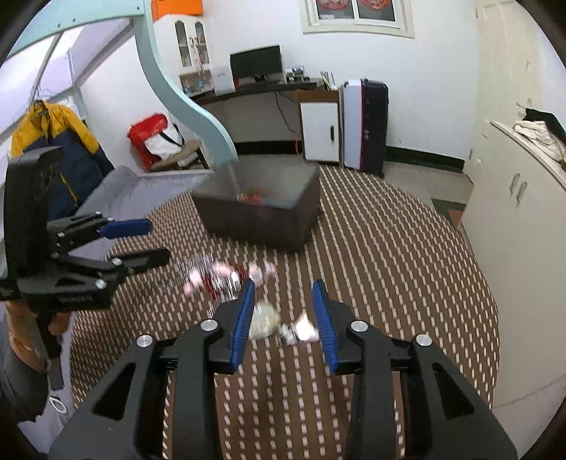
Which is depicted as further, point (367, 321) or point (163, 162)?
point (163, 162)

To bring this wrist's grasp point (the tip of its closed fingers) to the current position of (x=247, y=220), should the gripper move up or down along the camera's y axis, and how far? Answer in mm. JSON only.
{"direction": "up", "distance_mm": 50}

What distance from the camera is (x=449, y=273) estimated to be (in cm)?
19.6

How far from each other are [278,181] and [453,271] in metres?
0.235

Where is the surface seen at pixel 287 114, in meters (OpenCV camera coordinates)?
(0.051, -1.192, 2.010)

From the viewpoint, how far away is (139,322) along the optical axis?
200mm

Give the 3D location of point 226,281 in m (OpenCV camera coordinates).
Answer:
(-0.060, 0.053, 0.226)

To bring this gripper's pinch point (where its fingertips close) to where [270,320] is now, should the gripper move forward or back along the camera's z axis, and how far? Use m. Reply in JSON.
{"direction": "forward", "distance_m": 0.059}

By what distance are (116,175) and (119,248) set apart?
998 millimetres

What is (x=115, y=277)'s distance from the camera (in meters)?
0.113

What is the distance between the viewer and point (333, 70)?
1570mm

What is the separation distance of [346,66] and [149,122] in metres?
1.799

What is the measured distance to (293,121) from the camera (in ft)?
6.690

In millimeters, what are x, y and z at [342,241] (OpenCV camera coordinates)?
(72, 12, 258)

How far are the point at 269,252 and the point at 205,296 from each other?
3.57 inches

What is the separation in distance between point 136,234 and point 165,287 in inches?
3.13

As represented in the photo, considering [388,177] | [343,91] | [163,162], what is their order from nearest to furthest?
[343,91], [163,162], [388,177]

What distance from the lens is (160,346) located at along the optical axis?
0.066m

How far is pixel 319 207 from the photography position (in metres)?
0.309

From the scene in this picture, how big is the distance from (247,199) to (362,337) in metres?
0.186

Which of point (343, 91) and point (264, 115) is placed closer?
point (343, 91)

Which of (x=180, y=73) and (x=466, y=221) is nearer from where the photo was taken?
(x=466, y=221)

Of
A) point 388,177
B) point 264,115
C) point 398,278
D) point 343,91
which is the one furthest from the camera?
point 264,115

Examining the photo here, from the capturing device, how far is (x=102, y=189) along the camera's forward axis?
2.929 feet

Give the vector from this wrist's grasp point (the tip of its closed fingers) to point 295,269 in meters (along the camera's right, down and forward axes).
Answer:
(0.013, 0.004, 0.108)

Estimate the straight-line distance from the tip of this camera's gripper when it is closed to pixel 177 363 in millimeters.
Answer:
78

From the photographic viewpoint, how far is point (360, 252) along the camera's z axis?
0.796 ft
